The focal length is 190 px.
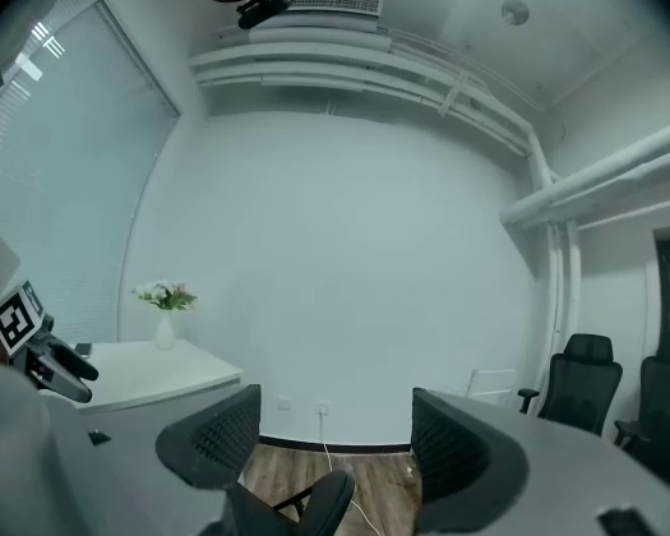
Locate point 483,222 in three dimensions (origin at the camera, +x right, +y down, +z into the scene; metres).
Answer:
(1.237, -0.416, 1.390)

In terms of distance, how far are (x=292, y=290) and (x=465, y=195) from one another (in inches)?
61.78

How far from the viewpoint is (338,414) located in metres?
1.077

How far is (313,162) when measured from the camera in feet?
4.456

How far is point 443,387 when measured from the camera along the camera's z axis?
3.763 feet

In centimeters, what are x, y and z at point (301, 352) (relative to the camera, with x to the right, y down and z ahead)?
(-21.3, 53.6, 113.5)

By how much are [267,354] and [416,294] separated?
42.28 inches

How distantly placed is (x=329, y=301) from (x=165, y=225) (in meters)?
1.396

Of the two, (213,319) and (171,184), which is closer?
(213,319)

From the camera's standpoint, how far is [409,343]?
46.69 inches

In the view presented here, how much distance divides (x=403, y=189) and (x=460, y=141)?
0.960 m

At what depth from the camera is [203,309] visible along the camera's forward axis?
1135 mm

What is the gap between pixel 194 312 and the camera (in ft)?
3.699

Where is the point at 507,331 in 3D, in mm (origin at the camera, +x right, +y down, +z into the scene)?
(1478, 492, 1253)

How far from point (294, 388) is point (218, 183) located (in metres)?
1.567

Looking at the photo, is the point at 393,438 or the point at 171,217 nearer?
the point at 393,438

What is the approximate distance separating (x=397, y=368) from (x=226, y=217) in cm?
157.6

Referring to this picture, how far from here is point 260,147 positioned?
1360mm

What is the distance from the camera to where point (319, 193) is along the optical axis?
1.318 metres

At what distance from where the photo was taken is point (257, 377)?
1088 millimetres
